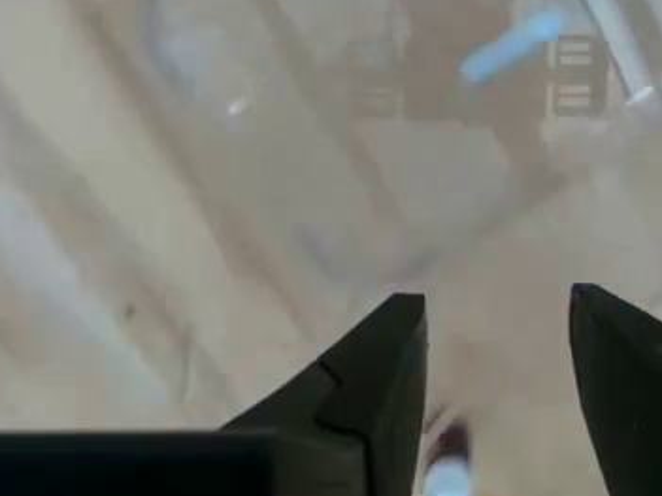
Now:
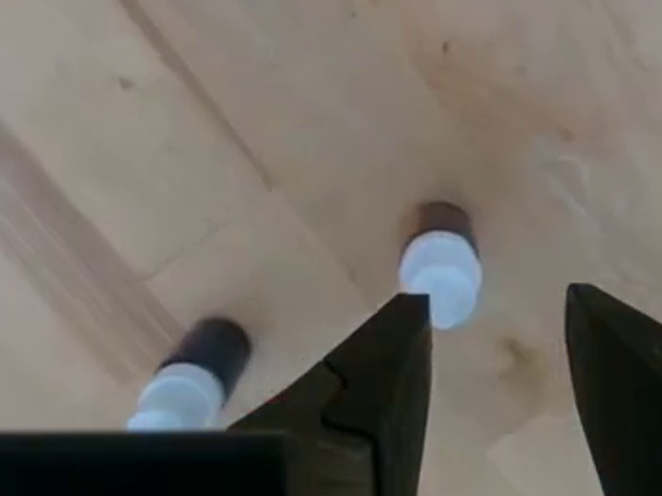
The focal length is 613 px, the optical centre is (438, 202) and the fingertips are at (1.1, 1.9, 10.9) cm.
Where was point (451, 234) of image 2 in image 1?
[453, 459]
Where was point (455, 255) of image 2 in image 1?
[454, 481]
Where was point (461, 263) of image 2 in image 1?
[457, 486]
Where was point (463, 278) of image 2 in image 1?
out of view
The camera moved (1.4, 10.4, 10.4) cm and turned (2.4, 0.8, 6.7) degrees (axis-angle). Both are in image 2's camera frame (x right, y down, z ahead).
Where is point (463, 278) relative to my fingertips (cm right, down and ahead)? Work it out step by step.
Match in image 1: out of view, so can't triangulate
Depth by eye ≈ 14.1 cm
Right of the camera = (x − centre x) × depth / focal length = (463 − 438) × 14.1 / 613 = 0.6 cm
Down from the camera = (y − centre y) × depth / focal length = (278 − 202) × 14.1 / 613 = 1.7 cm
From the fingertips = (right, down, depth) − fingertips = (0.6, 1.7, 14.1) − (1.1, 1.9, 10.9) = (-0.5, -0.2, 3.2) cm
Between the fingers? no
